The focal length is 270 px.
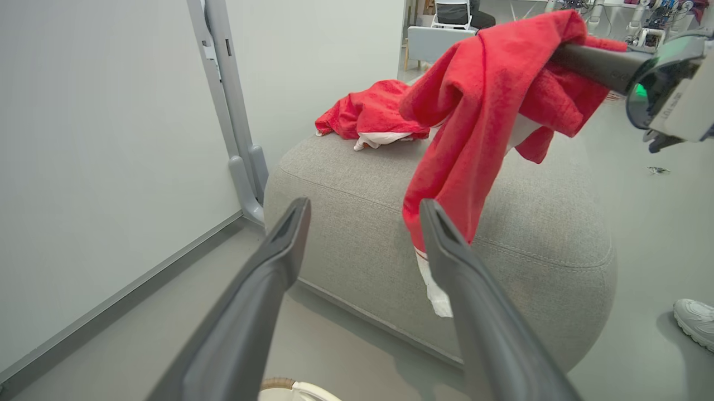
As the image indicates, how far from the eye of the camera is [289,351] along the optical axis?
53.4 cm

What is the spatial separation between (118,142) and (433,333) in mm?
643

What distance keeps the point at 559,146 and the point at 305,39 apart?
702 mm

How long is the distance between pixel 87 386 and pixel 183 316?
0.630 ft

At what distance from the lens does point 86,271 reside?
49.4cm

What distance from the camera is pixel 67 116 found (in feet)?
1.335

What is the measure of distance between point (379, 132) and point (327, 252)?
0.211 meters

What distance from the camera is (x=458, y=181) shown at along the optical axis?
9.71 inches

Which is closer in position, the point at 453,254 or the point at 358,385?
the point at 453,254

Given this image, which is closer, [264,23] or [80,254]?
[80,254]

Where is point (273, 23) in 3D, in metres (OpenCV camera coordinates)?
(-0.215, -0.471, 0.668)

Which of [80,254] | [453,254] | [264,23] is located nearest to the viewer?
[453,254]

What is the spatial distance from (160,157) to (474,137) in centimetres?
60.6

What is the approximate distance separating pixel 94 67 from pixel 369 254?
0.541 m

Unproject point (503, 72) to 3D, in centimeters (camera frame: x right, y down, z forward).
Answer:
(11.5, -11.1, 21.3)

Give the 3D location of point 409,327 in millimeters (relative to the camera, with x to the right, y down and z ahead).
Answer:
(82, 190, 442)

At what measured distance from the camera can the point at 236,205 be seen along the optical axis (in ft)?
2.513

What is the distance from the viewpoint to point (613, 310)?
0.604m

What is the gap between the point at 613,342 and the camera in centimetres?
54.5

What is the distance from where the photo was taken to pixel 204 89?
1.928 ft

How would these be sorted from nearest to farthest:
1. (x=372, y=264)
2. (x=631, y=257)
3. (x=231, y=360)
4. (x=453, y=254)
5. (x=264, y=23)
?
(x=231, y=360) < (x=453, y=254) < (x=372, y=264) < (x=264, y=23) < (x=631, y=257)

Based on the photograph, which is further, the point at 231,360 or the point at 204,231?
the point at 204,231

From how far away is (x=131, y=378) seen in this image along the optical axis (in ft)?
1.564
